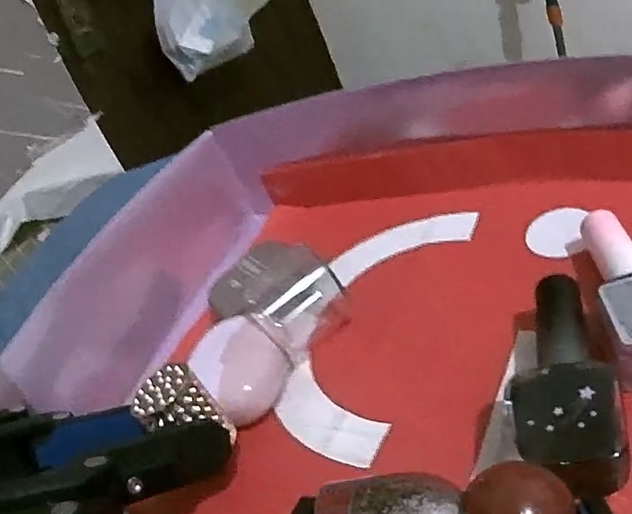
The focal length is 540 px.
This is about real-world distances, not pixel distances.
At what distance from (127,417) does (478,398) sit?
123 millimetres

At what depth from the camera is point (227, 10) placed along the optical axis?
1049 millimetres

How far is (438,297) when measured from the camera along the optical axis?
0.215 meters

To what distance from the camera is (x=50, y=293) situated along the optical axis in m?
0.235

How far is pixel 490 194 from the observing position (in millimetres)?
252

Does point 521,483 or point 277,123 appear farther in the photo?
point 277,123

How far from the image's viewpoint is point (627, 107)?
0.654ft

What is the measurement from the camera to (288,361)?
0.212m

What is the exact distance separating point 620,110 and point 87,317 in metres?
0.264

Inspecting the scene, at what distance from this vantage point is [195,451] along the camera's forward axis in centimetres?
15.5

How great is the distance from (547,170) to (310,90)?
4.401ft

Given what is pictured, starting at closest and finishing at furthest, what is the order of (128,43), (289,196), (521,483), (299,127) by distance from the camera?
(521,483) → (299,127) → (289,196) → (128,43)

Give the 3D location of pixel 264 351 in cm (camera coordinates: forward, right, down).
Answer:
(20.5, -2.0, 3.6)

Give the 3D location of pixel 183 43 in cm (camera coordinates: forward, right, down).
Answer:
(101.1, -28.6, -44.0)

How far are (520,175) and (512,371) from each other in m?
0.112

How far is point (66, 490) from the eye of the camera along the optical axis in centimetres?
11.3

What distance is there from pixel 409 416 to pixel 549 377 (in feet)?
0.186

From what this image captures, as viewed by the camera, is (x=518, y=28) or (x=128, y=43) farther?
(x=518, y=28)

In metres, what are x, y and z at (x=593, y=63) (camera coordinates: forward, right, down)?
(0.197, 0.111, -0.089)

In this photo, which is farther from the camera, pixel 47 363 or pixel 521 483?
pixel 47 363

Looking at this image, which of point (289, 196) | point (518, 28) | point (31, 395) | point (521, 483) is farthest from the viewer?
point (518, 28)

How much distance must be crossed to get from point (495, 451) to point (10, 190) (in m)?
0.845

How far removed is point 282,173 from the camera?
1.030 ft
